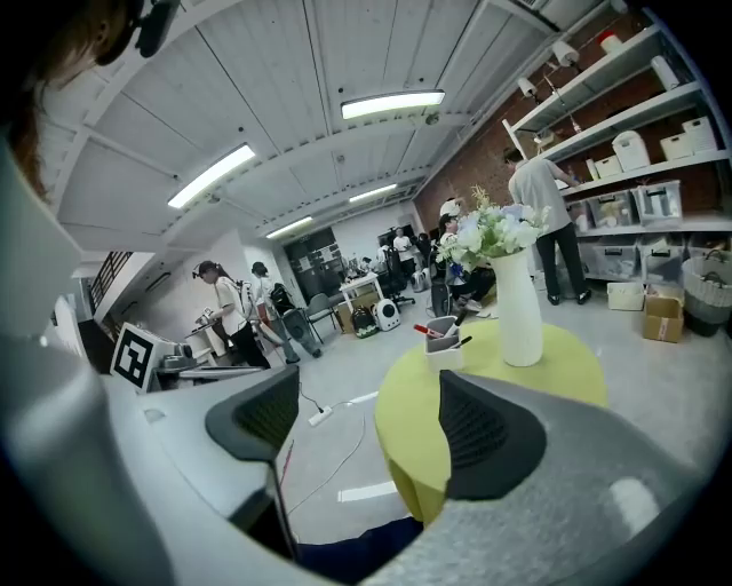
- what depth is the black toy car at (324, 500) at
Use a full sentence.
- This photo doesn't show any black toy car.
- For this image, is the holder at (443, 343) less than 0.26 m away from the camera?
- No.
